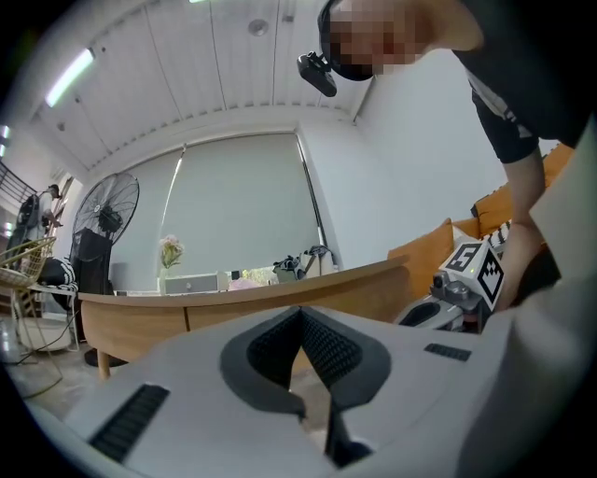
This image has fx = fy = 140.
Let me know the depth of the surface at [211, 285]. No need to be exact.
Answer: 46 cm.
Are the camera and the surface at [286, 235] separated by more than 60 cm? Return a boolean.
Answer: True
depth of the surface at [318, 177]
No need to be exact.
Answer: 137 cm.
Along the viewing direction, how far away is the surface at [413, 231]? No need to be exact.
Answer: 133 cm.
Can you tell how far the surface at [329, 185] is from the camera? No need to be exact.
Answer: 136 cm.
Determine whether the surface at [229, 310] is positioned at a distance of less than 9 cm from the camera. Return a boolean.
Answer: False
